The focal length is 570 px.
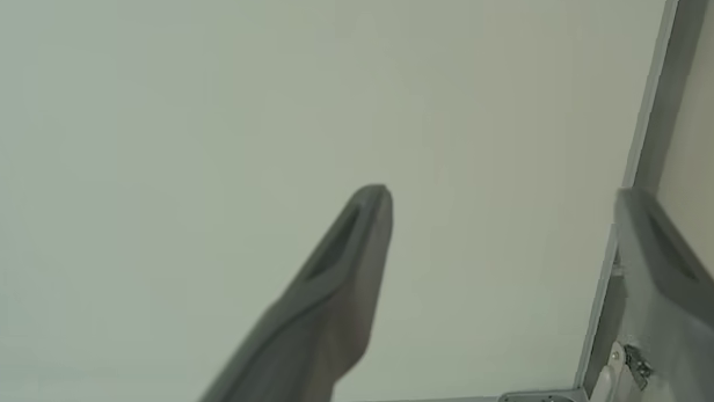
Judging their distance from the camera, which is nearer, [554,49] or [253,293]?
[554,49]

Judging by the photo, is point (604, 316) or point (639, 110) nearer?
point (639, 110)

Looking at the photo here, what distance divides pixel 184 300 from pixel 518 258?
0.578 meters

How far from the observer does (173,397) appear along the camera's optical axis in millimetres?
1172

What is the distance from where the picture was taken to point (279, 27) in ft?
2.682

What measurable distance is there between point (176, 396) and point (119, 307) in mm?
219

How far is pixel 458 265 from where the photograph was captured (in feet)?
3.310

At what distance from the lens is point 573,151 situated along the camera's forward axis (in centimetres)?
88.7

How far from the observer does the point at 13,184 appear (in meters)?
0.959

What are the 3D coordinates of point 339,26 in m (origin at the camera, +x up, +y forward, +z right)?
(0.248, 0.812, -0.025)

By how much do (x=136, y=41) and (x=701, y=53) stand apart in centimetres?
82.8

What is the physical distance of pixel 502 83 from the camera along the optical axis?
2.748ft

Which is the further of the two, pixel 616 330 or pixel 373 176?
pixel 616 330

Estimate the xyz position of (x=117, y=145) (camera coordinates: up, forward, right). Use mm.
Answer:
(84, 919, -344)

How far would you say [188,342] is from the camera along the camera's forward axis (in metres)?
1.104

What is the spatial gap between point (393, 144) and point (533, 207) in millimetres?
268

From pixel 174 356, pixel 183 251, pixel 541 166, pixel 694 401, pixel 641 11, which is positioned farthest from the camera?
pixel 174 356

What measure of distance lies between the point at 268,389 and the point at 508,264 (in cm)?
97.7

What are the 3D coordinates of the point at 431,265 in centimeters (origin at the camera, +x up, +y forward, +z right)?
(-11.6, 101.0, 13.3)

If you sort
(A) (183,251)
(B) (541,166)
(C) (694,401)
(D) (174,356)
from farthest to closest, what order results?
1. (D) (174,356)
2. (A) (183,251)
3. (B) (541,166)
4. (C) (694,401)

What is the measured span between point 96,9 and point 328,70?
30.9 cm

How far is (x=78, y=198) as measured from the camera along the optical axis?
967 mm

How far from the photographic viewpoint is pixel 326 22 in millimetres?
810
